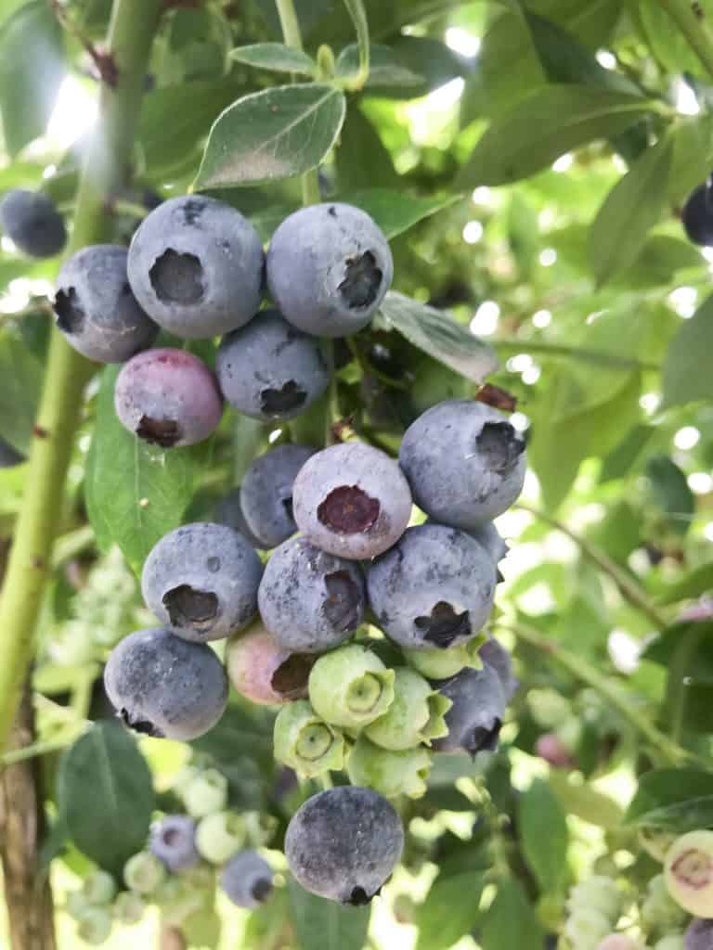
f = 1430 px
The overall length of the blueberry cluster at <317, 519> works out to 8.8 centimetres.
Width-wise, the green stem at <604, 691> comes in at 0.3 centimetres.
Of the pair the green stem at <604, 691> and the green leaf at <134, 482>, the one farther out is the green stem.
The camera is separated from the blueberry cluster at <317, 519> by 17.0 centimetres.
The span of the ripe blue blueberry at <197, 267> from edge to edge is 1.7 centimetres.
